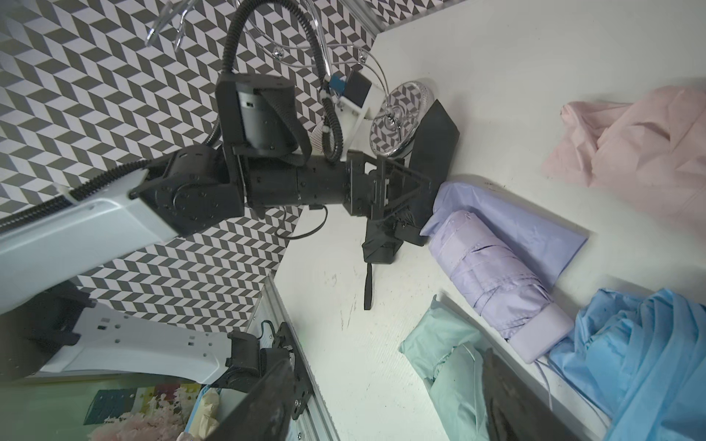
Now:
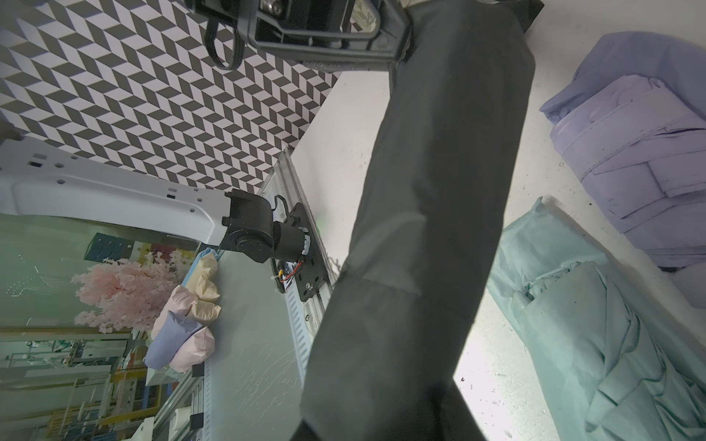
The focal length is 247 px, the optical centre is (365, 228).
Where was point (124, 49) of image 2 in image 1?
hidden
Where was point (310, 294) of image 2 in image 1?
[300, 411]
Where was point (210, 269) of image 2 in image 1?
[212, 406]
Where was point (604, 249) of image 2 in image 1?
[481, 327]
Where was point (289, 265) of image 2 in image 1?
hidden
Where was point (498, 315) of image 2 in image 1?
[432, 396]
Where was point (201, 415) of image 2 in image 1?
out of view
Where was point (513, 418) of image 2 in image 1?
out of view
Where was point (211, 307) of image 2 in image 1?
out of view
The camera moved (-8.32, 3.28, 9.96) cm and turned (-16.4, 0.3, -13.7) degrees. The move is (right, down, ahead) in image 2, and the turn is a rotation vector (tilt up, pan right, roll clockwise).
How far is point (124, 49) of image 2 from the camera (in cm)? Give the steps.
Same point in image 1: hidden, so can't triangulate
Estimated depth ≈ 41.6 cm
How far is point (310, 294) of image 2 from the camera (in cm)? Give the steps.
Same point in image 1: (300, 411)
Lens distortion: small, but non-square pixels can throw off triangulation
Estimated depth ≈ 42.2 cm
